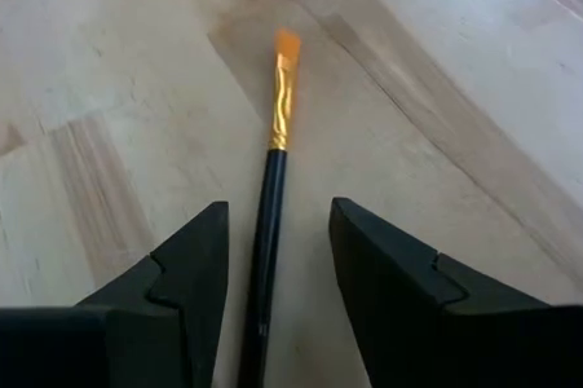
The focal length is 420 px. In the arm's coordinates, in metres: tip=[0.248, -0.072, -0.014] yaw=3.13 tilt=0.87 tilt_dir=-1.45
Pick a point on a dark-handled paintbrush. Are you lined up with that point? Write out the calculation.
Dark-handled paintbrush: pixel (272, 197)
Going straight down, the gripper lands at: (291, 232)
Offset right in the picture ≈ -0.005 m
Offset up in the picture ≈ 0.010 m
Picture right, in the arm's axes = (cos(yaw), sin(yaw)) = (cos(3.13), sin(3.13)) = (-1.000, 0.012)
Picture up, in the arm's axes = (-sin(yaw), cos(yaw)) = (-0.012, -1.000)
Move = offset right · picture right + offset up · picture up = -0.005 · (-1.000, 0.012) + 0.010 · (-0.012, -1.000) = (0.005, -0.010) m
New position = tip + move = (0.248, -0.072) + (0.005, -0.010) = (0.253, -0.082) m
Length of the move = √(0.005² + (-0.010)²) = 0.011 m
Lined up (within 0.02 m)? 0.011 < 0.02, so yes
